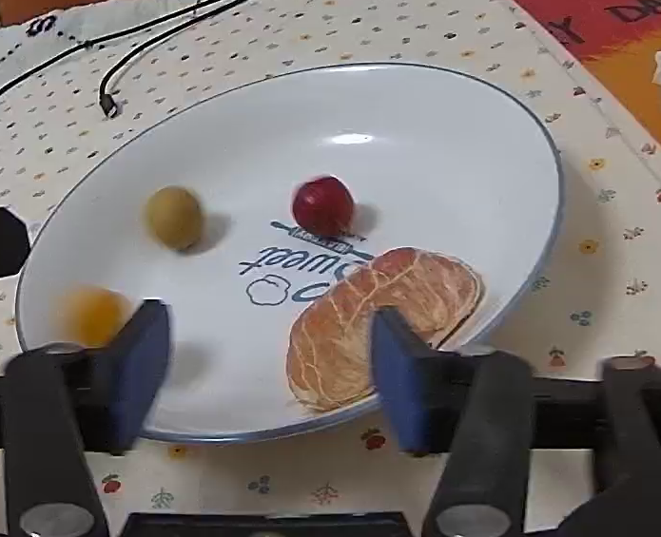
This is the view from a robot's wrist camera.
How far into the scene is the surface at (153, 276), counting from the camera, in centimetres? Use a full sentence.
The surface at (153, 276) lies at roughly 29.4 cm from the camera.
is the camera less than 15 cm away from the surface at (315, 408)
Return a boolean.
False
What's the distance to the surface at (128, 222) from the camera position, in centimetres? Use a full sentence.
The depth of the surface at (128, 222) is 30.4 cm.
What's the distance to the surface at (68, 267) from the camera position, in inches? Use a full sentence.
The surface at (68, 267) lies at roughly 10.9 in from the camera.
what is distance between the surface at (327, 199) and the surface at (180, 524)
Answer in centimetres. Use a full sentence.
Between the surface at (327, 199) and the surface at (180, 524), the distance is 21.8 cm.
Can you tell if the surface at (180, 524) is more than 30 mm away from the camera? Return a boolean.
True
